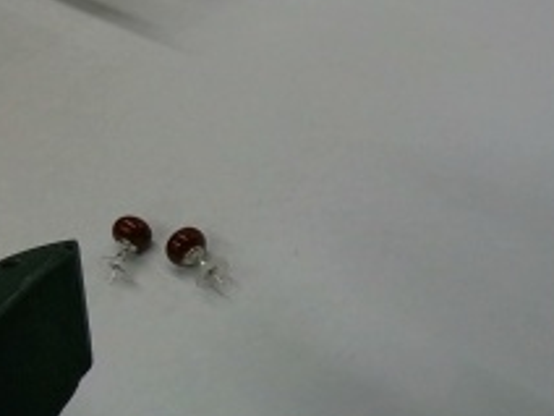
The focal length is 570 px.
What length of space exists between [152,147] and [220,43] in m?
0.062

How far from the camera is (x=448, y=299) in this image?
142mm

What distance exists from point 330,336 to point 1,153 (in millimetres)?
140

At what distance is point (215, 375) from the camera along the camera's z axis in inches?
5.48

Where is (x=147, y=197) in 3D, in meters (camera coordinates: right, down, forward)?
(-0.040, -0.003, 0.182)

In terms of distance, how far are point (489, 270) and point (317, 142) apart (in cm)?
7.0

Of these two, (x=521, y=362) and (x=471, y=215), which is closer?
(x=521, y=362)

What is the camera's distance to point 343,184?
173mm

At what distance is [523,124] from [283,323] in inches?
3.97

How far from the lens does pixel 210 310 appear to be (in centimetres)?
15.2

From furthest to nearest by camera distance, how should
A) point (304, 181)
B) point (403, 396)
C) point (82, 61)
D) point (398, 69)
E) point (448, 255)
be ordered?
point (82, 61) > point (398, 69) > point (304, 181) > point (448, 255) > point (403, 396)

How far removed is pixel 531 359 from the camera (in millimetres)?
128

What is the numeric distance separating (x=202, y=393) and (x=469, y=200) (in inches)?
3.56

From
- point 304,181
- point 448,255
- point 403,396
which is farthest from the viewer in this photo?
point 304,181

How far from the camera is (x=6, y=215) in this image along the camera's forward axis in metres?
0.187

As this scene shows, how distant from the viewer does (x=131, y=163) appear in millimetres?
194

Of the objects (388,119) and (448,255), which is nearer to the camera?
(448,255)

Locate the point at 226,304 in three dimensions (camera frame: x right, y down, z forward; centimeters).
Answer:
(-1.3, 2.6, 15.2)

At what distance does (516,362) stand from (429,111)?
0.299 feet

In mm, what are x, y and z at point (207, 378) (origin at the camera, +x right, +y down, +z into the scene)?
(-17, 42, 139)

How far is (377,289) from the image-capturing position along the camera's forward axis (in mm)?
147

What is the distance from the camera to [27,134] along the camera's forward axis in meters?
0.213

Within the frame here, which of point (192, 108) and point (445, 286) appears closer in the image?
point (445, 286)
